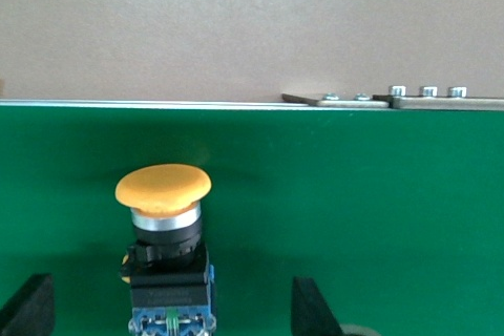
- required jaw opening for the yellow-orange cap at (162, 190): 39mm
